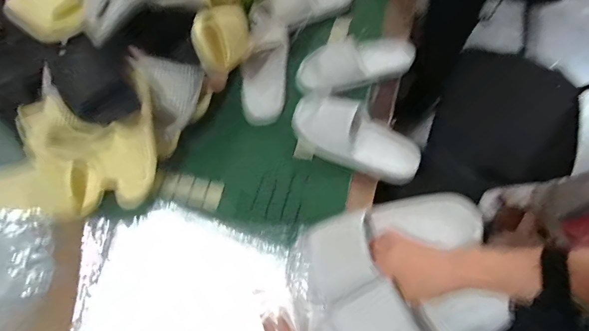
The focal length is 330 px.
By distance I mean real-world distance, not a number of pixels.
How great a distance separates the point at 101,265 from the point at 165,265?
0.104 m

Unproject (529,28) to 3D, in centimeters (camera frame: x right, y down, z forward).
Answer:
(131.5, -76.6, 186.1)

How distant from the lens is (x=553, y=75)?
1092 millimetres

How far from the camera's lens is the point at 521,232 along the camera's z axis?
772mm

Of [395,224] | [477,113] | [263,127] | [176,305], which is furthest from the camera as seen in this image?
[477,113]

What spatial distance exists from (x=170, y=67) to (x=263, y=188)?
284 millimetres

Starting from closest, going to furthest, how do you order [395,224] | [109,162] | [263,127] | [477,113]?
[395,224] < [109,162] < [263,127] < [477,113]

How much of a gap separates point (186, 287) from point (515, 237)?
0.697 m

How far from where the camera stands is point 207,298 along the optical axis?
1.827 feet

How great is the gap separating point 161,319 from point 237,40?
20.52 inches

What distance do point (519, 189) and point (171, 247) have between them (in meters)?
0.846

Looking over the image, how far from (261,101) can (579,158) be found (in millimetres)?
1131

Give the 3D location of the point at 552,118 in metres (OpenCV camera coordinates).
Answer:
(0.873, -0.159, 1.126)

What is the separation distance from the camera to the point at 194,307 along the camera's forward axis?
55.2cm

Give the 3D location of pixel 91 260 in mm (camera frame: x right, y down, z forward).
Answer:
(-340, 159, 558)

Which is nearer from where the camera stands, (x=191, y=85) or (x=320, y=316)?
(x=320, y=316)

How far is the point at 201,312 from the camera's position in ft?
1.805

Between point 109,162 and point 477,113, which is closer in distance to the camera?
point 109,162

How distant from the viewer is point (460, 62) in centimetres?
123.7

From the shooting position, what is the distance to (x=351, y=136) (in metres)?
0.656

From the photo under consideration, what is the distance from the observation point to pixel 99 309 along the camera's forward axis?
1.783 ft

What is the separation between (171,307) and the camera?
1.808ft

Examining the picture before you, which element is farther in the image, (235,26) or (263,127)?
(263,127)
